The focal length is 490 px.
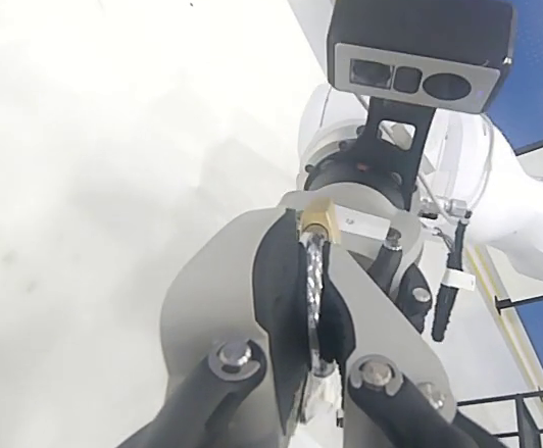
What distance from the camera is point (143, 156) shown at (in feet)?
1.156

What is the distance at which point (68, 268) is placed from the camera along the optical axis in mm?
279

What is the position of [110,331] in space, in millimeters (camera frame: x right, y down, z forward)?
(-93, 62, 288)

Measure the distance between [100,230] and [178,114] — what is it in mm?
135

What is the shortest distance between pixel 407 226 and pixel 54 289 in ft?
0.615

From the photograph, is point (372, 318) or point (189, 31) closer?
point (372, 318)

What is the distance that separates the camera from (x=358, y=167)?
26.5cm

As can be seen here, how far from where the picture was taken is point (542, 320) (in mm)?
3697

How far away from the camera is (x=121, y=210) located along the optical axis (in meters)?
0.322

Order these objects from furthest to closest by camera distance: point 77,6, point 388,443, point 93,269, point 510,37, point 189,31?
point 189,31 → point 77,6 → point 93,269 → point 510,37 → point 388,443

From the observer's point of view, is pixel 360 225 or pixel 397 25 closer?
pixel 397 25

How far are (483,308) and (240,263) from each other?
3.964 meters

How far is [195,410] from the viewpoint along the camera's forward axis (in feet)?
0.264

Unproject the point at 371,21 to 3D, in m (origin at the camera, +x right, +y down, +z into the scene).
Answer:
(0.035, -0.072, 0.174)

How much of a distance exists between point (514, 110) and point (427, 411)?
325.5 cm

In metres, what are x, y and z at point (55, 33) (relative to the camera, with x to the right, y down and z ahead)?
(-0.134, -0.119, 0.321)

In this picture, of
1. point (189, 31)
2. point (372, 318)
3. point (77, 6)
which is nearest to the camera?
point (372, 318)

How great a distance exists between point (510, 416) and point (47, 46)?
3.561 m

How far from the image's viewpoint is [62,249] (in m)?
0.279

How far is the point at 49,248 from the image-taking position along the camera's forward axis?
27.3 cm

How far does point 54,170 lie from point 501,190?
1.069 ft

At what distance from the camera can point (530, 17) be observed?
2580mm

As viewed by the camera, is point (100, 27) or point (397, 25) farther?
point (100, 27)
